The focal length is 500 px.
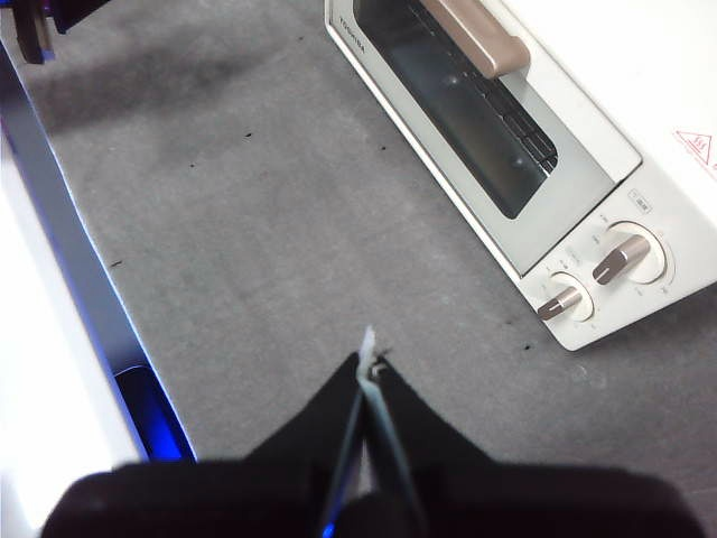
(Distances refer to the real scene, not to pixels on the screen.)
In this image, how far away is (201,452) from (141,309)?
0.379 ft

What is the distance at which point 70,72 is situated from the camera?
0.457 metres

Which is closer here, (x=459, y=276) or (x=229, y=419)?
(x=229, y=419)

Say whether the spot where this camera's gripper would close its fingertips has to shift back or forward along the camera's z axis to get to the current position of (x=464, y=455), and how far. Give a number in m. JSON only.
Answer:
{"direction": "back", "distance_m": 0.052}

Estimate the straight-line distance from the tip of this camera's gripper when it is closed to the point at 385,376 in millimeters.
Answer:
21

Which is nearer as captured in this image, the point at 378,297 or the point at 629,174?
the point at 629,174

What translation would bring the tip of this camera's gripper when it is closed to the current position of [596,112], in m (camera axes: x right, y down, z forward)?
(0.114, -0.103, 0.118)

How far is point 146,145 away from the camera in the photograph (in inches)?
17.23

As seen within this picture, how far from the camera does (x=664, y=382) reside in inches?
16.08

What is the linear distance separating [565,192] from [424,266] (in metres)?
0.149

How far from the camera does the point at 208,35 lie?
489mm

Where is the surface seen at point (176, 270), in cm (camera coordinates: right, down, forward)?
(-15.0, 0.2, 39.9)

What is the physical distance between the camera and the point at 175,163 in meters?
0.434

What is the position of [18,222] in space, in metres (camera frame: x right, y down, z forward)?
(-0.277, -0.036, 0.402)

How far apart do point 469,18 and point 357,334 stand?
9.15 inches

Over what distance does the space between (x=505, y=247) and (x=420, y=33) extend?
169 mm

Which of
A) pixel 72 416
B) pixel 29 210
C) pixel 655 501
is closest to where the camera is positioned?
pixel 655 501

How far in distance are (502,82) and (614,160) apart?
0.086 metres

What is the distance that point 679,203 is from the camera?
0.772 feet

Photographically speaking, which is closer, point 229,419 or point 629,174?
point 629,174

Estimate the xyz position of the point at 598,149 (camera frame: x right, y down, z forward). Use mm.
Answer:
(119, -61, 260)

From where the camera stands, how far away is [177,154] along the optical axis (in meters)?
0.437

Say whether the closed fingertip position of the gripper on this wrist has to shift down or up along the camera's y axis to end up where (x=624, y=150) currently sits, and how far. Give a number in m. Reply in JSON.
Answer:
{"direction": "up", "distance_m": 0.083}

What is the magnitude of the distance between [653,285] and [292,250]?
0.260 meters

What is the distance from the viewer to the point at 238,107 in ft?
1.516

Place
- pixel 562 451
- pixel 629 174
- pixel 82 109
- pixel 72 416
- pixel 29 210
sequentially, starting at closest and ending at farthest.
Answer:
pixel 629 174, pixel 72 416, pixel 562 451, pixel 29 210, pixel 82 109

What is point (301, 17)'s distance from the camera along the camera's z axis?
20.10 inches
